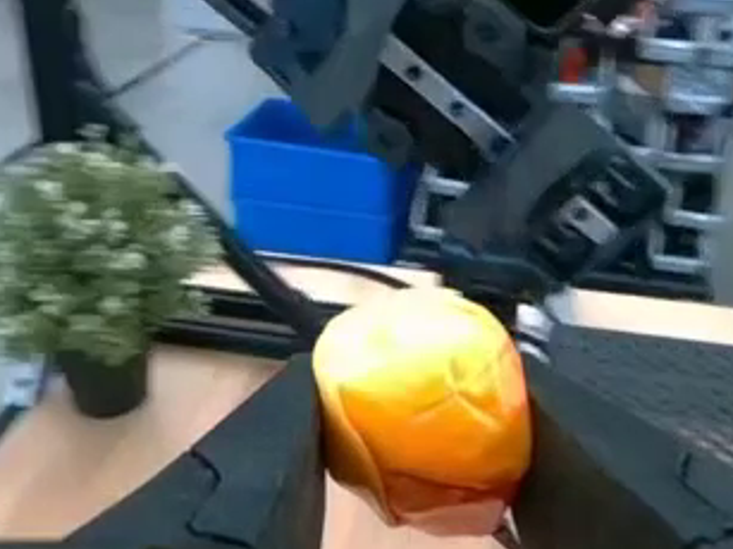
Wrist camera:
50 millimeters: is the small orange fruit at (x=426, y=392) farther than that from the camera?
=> yes
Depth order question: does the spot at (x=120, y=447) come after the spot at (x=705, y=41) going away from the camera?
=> no
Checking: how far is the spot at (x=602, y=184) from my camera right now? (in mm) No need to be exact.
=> 278 millimeters
